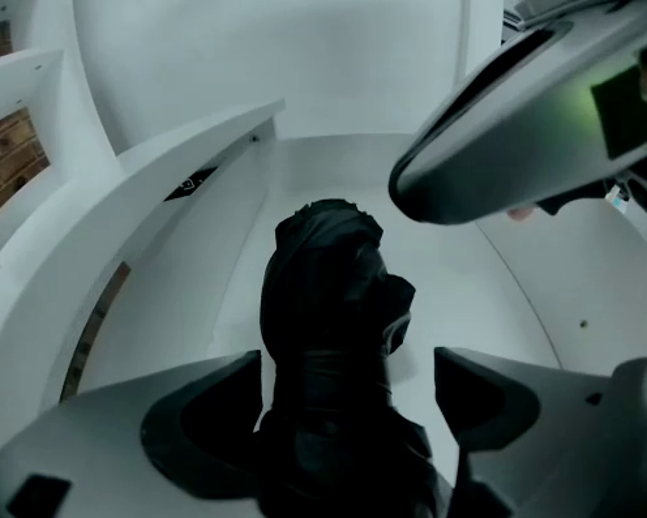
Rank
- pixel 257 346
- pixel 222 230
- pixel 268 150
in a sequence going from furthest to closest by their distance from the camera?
1. pixel 268 150
2. pixel 222 230
3. pixel 257 346

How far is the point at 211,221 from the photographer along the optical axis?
0.565ft

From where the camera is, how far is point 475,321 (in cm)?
15.3

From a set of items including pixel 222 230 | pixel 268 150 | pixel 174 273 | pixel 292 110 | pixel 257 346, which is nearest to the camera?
pixel 174 273

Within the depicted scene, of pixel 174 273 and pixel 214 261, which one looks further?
pixel 214 261

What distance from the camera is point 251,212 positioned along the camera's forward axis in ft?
0.841

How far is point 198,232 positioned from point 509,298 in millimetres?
317

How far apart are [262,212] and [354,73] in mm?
301

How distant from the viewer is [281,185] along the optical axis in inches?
12.26

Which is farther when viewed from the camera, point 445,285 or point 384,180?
point 384,180

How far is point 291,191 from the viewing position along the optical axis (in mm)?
313

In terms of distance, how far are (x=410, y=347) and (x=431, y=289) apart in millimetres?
67

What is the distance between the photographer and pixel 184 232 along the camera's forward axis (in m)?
0.136

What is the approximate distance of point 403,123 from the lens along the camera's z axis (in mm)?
320

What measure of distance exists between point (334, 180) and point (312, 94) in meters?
0.183

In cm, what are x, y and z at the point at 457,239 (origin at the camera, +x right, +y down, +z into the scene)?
(17.5, -2.5, 22.2)

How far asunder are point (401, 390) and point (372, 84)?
1.488 ft

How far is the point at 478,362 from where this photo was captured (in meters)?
0.070

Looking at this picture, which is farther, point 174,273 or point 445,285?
point 445,285

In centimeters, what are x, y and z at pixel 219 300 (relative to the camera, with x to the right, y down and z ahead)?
(-10.3, 4.2, 18.6)

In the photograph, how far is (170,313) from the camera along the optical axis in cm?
11.9

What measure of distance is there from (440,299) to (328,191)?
22.8 centimetres

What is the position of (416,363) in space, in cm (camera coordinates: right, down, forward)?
(7.5, 8.7, 14.0)
